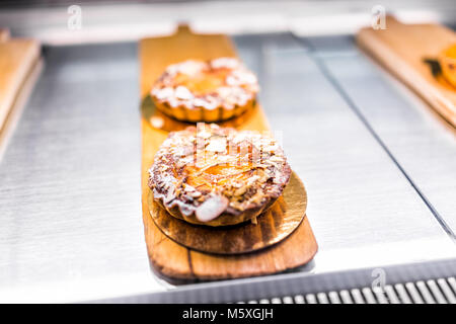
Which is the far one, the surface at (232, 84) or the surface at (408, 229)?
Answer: the surface at (232, 84)
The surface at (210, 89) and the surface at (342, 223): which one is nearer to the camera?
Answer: the surface at (342, 223)
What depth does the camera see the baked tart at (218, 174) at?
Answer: 19.5 inches
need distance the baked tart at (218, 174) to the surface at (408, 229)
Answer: 5.9 inches
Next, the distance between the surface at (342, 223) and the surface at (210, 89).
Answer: 7.7 inches
